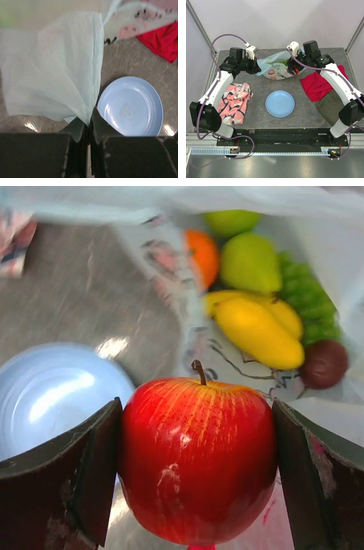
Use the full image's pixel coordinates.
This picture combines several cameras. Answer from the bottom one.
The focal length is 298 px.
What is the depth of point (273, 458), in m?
0.13
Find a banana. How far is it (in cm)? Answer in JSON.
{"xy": [258, 331], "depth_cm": 32.1}
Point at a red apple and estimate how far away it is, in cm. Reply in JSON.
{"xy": [197, 459], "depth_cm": 10.5}
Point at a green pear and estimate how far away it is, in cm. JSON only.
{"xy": [250, 262], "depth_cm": 34.3}
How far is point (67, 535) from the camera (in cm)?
8.2
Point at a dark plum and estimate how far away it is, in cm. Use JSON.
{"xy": [323, 364], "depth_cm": 35.7}
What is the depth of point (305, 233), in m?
0.42
